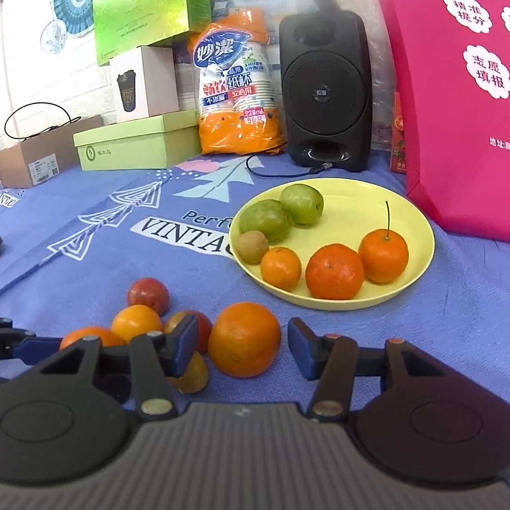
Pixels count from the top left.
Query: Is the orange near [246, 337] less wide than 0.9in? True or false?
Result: False
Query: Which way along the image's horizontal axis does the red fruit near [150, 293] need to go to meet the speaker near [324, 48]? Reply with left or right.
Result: Right
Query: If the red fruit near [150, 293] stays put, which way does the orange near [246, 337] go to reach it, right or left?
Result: Left
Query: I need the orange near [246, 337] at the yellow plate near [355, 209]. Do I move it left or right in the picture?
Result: Right
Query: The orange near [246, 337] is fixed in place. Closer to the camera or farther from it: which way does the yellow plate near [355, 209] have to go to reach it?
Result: Closer
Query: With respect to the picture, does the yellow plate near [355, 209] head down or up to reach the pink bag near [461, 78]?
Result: Up
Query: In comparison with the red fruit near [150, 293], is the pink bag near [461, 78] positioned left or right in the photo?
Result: Right
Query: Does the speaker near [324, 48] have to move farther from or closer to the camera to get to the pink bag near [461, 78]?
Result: Closer
